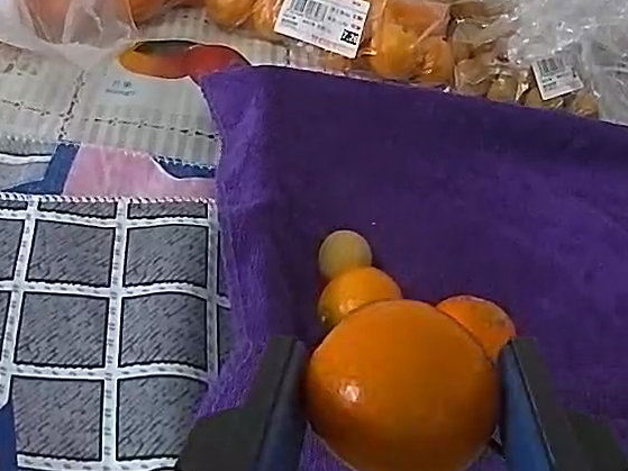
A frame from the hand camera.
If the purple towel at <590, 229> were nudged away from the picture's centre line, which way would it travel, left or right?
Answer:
Right.
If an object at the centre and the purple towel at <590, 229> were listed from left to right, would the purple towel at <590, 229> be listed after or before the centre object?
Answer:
After.
